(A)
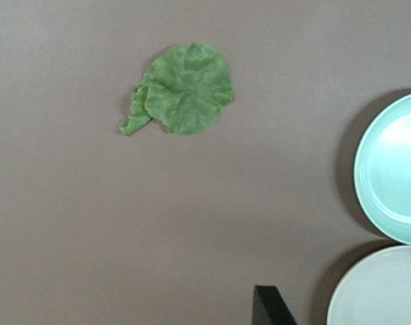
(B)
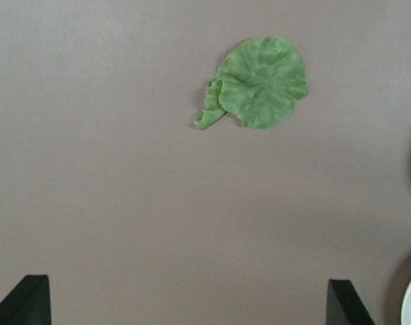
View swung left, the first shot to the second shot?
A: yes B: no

A

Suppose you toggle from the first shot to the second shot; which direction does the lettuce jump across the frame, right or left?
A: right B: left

A

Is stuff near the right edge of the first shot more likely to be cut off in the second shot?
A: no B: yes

B

